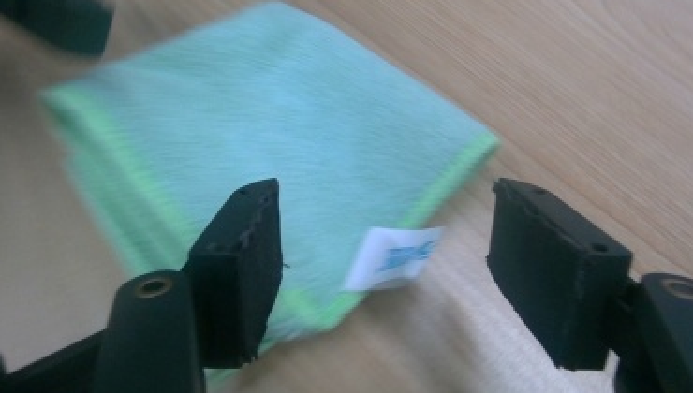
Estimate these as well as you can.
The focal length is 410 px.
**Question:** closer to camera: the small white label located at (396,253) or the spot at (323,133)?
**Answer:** The small white label located at (396,253), it seems.

